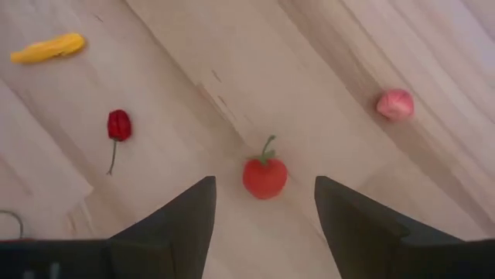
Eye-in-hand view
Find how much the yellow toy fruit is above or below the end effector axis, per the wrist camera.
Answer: up by 60 millimeters
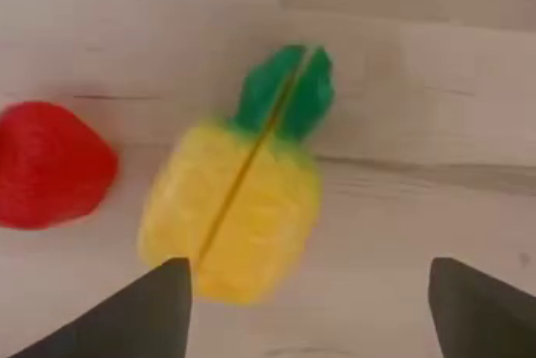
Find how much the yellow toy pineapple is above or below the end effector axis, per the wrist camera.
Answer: up by 6 millimeters
